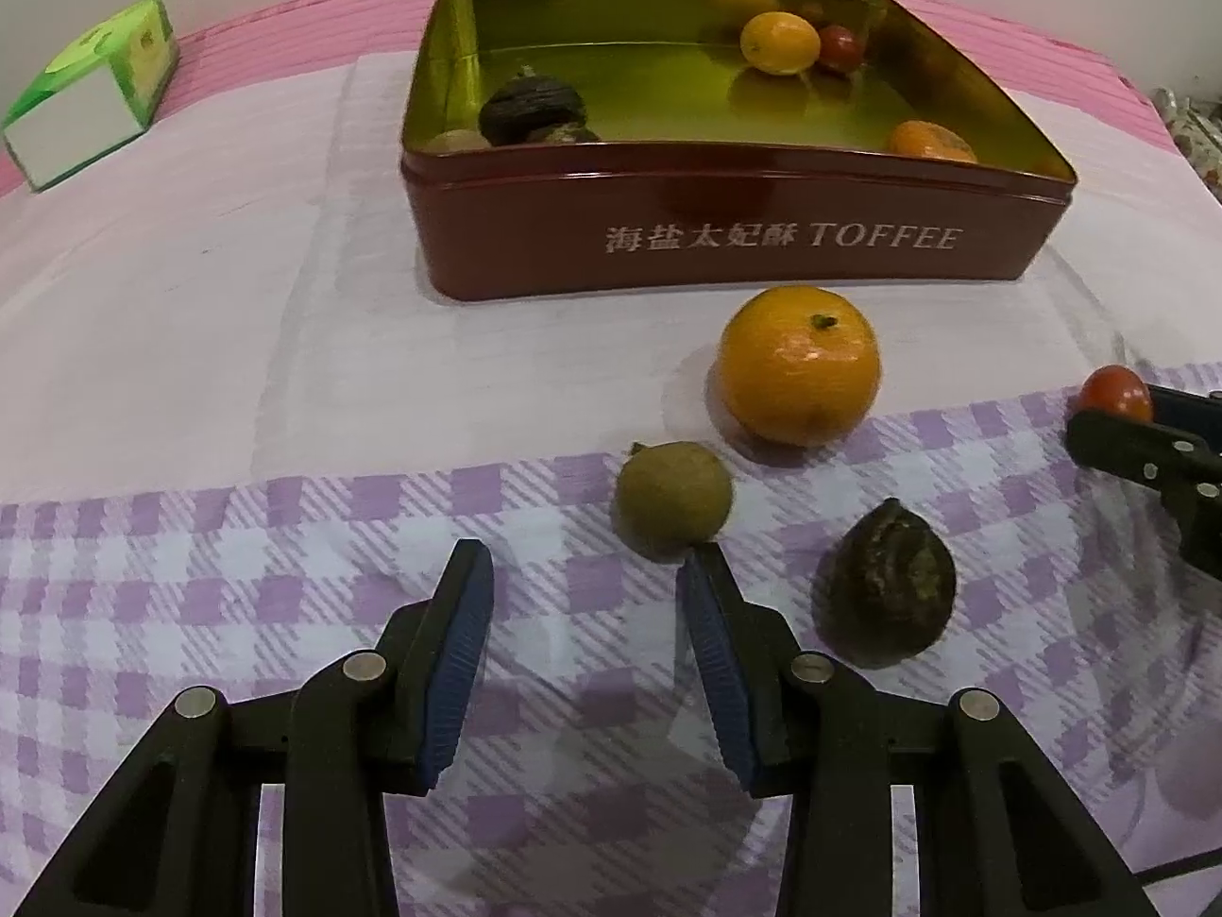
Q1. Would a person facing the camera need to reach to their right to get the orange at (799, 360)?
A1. No.

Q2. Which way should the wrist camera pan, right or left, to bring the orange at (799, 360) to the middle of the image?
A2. Right.

